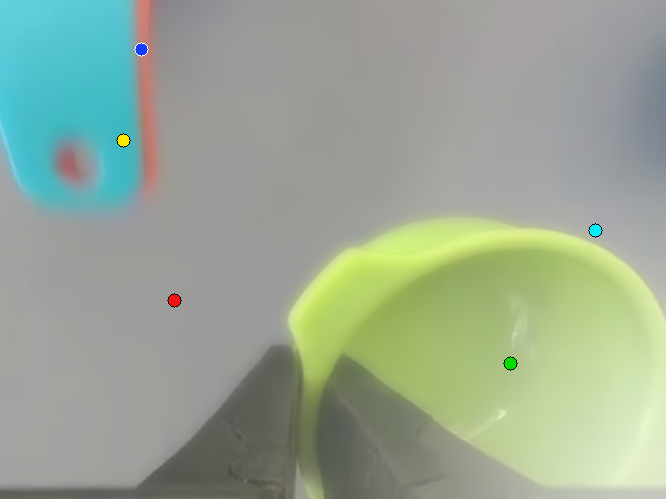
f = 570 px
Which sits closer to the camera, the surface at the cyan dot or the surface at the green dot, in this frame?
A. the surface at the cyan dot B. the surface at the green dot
B

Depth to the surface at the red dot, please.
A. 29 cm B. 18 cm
B

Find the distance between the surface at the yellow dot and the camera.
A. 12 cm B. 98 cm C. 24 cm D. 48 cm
A

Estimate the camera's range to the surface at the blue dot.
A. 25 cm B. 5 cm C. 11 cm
C

